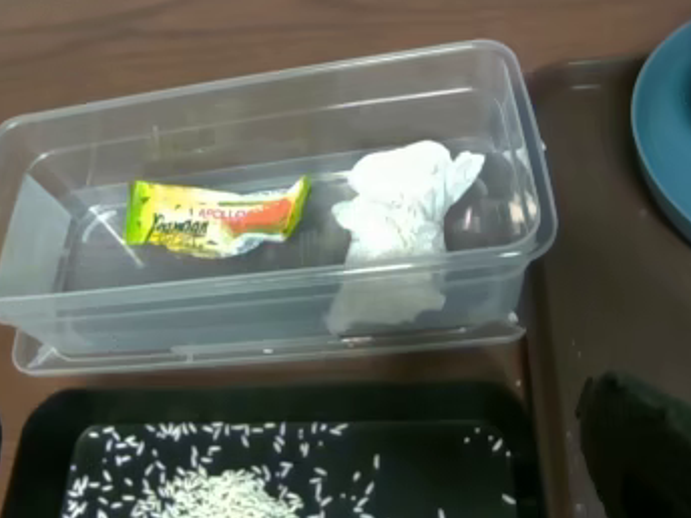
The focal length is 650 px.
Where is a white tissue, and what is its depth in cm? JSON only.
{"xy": [410, 179], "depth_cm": 39.5}
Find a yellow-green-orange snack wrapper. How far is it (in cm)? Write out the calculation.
Pixel: (205, 223)
Edge pixels: (216, 191), (218, 258)
Apparent span = √((218 − 216)² + (258 − 191)²) = 67 px
True span ≈ 4.5 cm
Depth = focal length × true span / apparent span = 650 × 4.5 / 67 = 43.7 cm
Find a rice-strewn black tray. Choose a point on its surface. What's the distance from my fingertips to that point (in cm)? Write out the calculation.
Where the fingertips would meet: at (276, 409), depth ≈ 9.5 cm
Rice-strewn black tray: at (424, 430), depth ≈ 34.4 cm
Forward = object depth − fingertip depth = 34.4 − 9.5 = 24.9 cm
Right of the fingertips ≈ 7.6 cm
Down from the fingertips ≈ 10.0 cm
Total distance = √(forward² + right² + down²) = √(24.9² + 7.6² + 10.0²) = 27.9 cm
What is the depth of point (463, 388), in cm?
34.7
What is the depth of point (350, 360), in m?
0.374
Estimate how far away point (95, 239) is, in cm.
45.8
